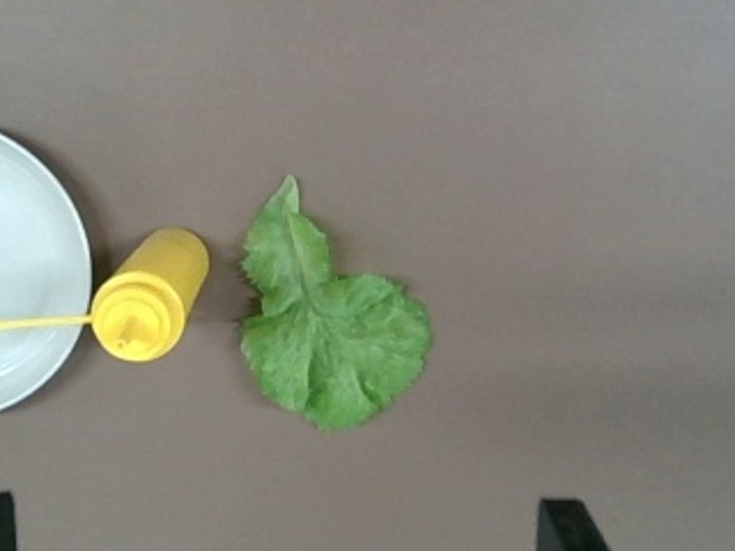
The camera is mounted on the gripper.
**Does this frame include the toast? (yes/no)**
No.

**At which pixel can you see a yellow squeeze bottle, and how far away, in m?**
(x=150, y=292), 0.45 meters

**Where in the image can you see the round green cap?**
The camera can't see the round green cap from here.

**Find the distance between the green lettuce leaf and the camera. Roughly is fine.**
Depth: 0.59 meters.

